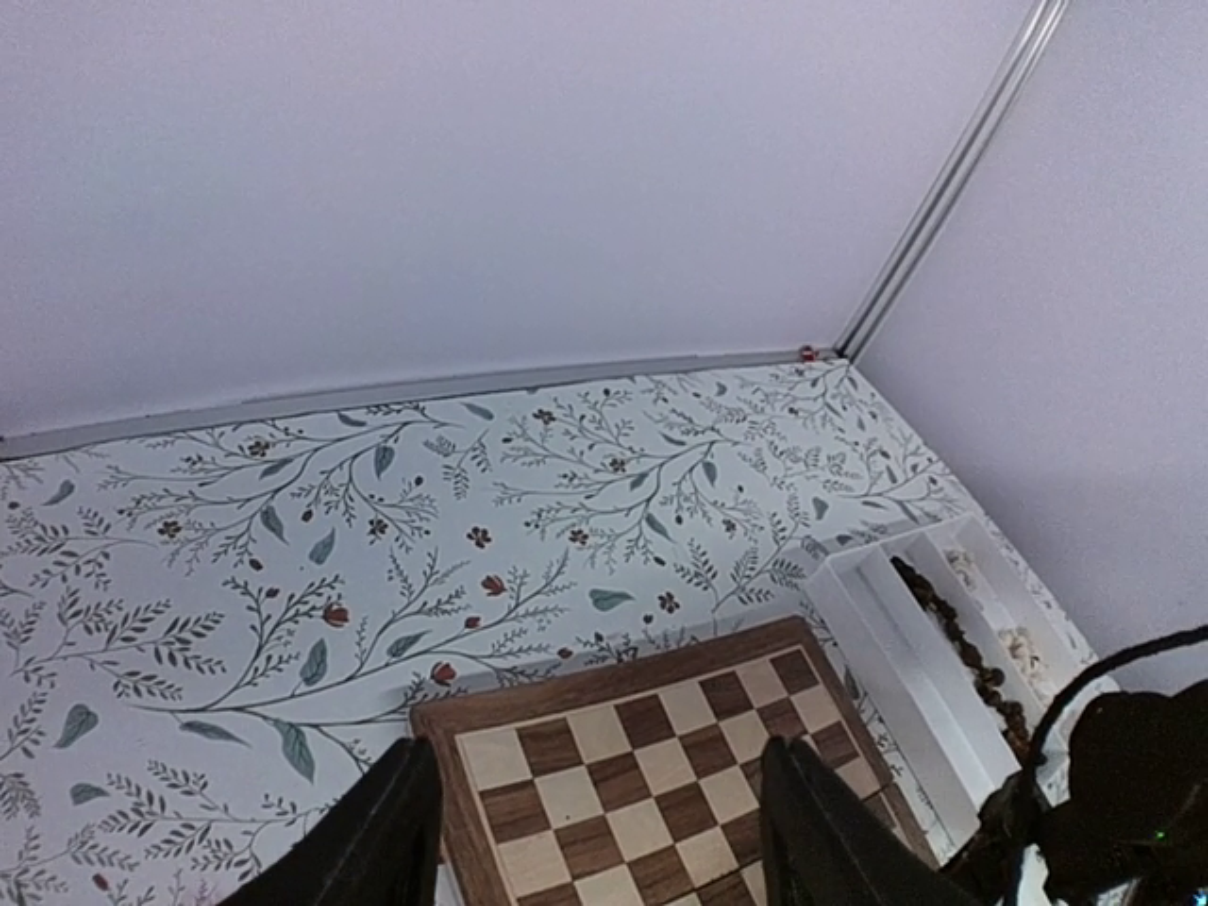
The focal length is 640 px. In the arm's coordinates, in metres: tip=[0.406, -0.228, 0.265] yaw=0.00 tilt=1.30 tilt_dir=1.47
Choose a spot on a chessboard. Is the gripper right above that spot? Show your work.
Chessboard: pixel (601, 784)
Spot straight below the gripper: below the image
Offset right in the image ≈ 0.082 m
Offset up in the image ≈ 0.076 m
Image right, in the arm's axes = (cos(yaw), sin(yaw)) = (cos(0.00), sin(0.00)) = (1.000, 0.000)
Image up, in the arm's axes = (-sin(yaw), cos(yaw)) = (0.000, 1.000)
Move = offset right × image right + offset up × image up = 0.082 × (1.000, 0.000) + 0.076 × (0.000, 1.000) = (0.082, 0.076) m
Target = tip + move = (0.406, -0.228) + (0.082, 0.076) = (0.488, -0.152) m
Distance to move = √(0.082² + 0.076²) = 0.112 m
Lined up (within 0.02 m)? 0.112 ≥ 0.02, so no
